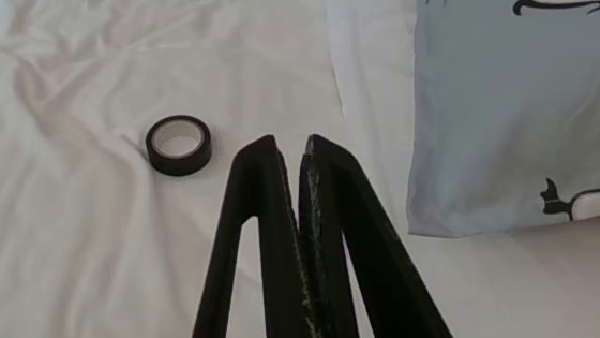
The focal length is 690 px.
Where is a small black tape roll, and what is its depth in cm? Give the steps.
Location: (176, 127)
Opposite edges: (145, 149), (210, 142)
Span in pixels = sqrt((210 - 145)**2 + (149 - 142)**2) = 65 px
True span ~ 5.4 cm
Depth = focal length * true span / span in pixels = 690 * 5.4 / 65 = 57.3 cm
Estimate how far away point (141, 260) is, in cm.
49.8
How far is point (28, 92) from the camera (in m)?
0.638
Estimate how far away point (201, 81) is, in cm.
66.3
